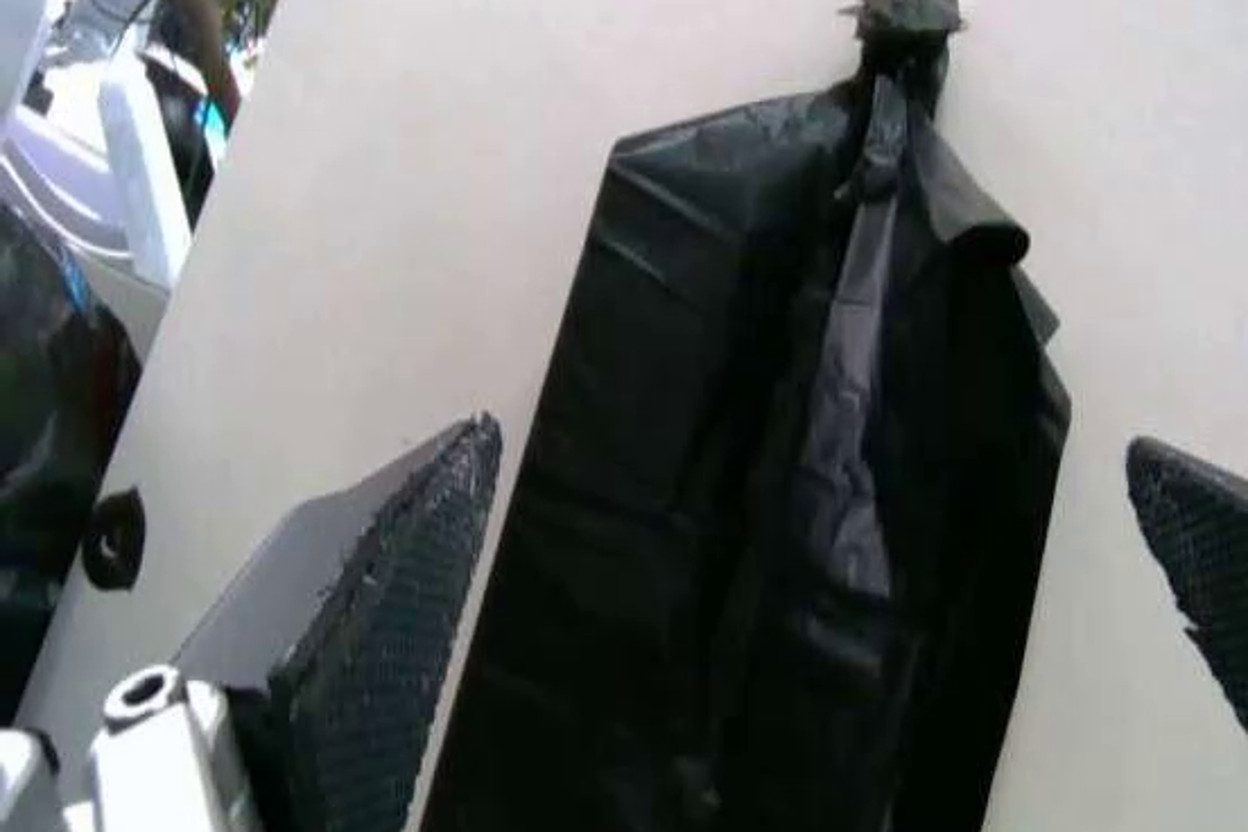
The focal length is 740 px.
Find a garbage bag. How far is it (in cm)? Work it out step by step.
Location: (740, 674)
Edges: (539, 407), (1043, 536)
Apparent size = √((1043 − 539)² + (536 − 407)²) = 520 px
Actual size ≈ 27.7 cm
Distance = focal length × actual size ÷ apparent size = 740 × 27.7 ÷ 520 = 39.4 cm
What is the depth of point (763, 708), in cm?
42.0
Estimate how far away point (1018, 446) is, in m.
0.390
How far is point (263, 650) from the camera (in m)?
0.069
